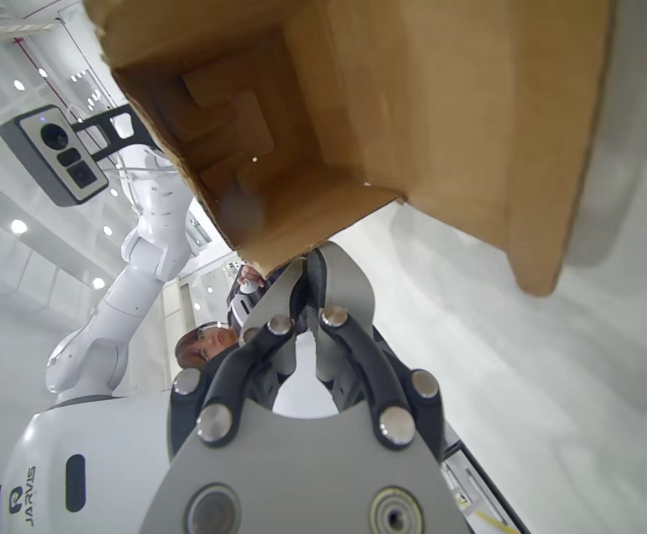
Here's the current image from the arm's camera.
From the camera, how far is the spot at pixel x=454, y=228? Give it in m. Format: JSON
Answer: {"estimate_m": 0.080}
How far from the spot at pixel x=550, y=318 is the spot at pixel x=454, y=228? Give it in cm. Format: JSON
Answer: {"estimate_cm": 3.7}
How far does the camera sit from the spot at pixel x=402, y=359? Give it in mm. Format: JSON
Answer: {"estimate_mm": 255}
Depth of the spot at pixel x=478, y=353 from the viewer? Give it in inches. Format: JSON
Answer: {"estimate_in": 4.2}
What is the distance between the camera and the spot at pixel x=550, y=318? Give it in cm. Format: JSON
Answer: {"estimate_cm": 6.1}
